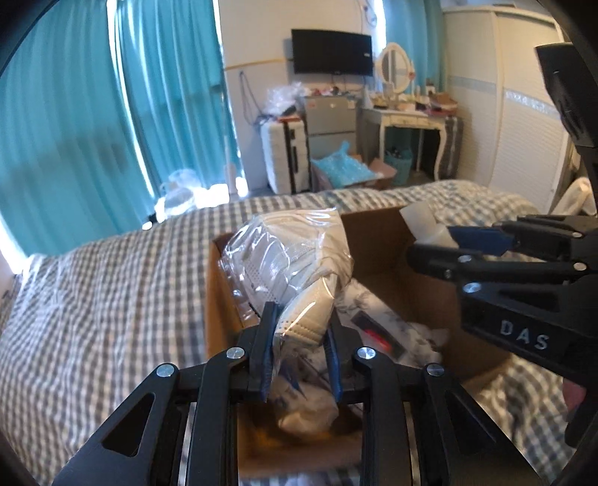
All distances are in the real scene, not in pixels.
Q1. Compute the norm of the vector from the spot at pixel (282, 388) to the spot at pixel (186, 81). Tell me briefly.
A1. Approximately 216 cm.

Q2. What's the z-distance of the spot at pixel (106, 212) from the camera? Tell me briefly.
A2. Looks like 112 cm.

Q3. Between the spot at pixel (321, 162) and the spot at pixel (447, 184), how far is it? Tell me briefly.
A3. About 113 cm.

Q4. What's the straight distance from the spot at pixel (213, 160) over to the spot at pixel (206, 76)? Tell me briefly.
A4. 81 cm

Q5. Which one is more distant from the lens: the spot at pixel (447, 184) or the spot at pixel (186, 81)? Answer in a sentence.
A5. The spot at pixel (186, 81) is further away.

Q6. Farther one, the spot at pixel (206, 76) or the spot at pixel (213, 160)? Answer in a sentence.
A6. It would be the spot at pixel (213, 160).

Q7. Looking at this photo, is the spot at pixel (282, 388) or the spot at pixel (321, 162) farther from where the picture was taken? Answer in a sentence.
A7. The spot at pixel (321, 162) is further away.

